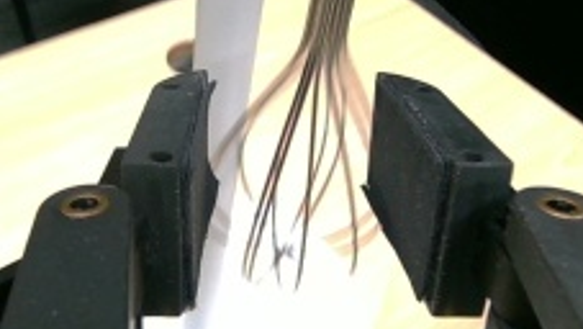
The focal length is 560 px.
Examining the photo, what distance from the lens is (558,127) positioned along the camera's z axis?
505 millimetres

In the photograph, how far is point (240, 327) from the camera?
0.337 m

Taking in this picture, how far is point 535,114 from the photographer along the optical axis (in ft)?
1.679

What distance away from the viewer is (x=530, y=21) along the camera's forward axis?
4.052 ft

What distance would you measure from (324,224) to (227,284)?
0.288 feet

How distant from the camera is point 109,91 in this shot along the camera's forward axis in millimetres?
449

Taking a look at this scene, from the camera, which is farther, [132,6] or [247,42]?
[132,6]

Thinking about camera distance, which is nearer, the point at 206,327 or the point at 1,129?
the point at 206,327

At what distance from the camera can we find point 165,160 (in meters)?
0.080

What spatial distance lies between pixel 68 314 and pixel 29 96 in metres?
0.426

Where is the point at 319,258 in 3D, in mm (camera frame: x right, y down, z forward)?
(18, 61, 374)

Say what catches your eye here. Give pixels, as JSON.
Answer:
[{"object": "whisk wires", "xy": [314, 147]}]

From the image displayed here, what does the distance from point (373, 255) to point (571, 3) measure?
0.970 m

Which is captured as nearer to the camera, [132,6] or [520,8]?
[520,8]

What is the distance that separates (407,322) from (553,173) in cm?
19.7

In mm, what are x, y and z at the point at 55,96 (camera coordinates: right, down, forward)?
(-191, -55, 436)

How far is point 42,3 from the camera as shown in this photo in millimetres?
1446

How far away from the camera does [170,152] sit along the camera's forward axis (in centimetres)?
8.0
